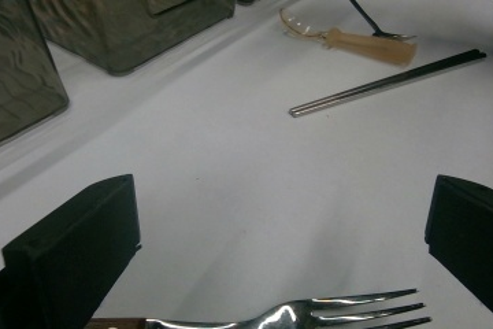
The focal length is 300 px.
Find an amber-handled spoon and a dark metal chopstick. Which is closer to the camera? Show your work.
Amber-handled spoon: pixel (392, 51), depth ~ 26.1 cm
Dark metal chopstick: pixel (473, 55), depth ~ 28.9 cm
Depths: 26.1 < 28.9
Closer: amber-handled spoon
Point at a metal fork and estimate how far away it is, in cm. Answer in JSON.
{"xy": [377, 29], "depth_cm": 30.7}
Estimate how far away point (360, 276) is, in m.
0.134
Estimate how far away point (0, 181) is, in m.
0.145
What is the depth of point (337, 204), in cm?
15.9
